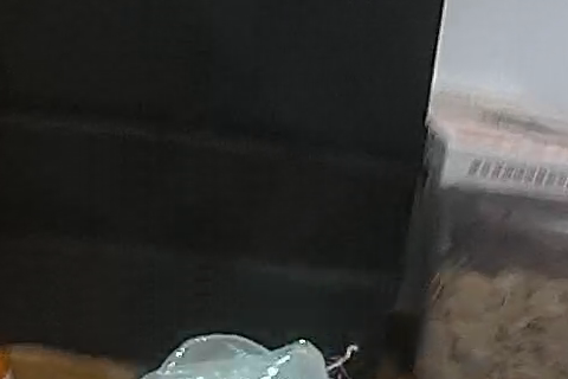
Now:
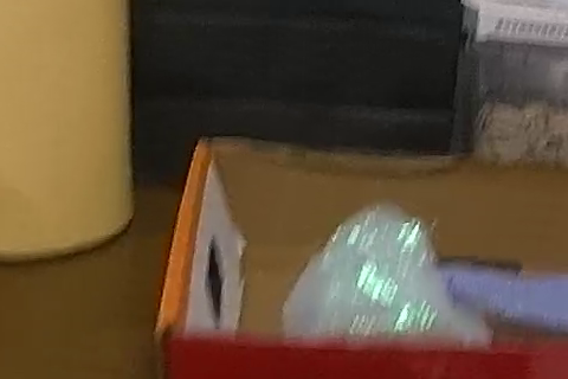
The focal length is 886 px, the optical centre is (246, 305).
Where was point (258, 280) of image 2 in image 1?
out of view
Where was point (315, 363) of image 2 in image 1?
out of view
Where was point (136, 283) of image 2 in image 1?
out of view
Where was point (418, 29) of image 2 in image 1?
[359, 157]
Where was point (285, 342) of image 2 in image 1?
out of view
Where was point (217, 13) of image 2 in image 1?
[79, 117]
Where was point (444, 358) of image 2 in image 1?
out of view
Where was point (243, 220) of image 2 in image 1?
out of view
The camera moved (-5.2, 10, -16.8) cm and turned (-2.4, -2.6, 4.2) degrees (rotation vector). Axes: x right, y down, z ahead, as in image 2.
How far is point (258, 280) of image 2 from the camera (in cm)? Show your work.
Match in image 1: out of view, so can't triangulate
Depth ≈ 49.3 cm
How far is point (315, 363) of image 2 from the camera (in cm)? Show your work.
Match in image 1: out of view, so can't triangulate
Depth ≈ 28.8 cm
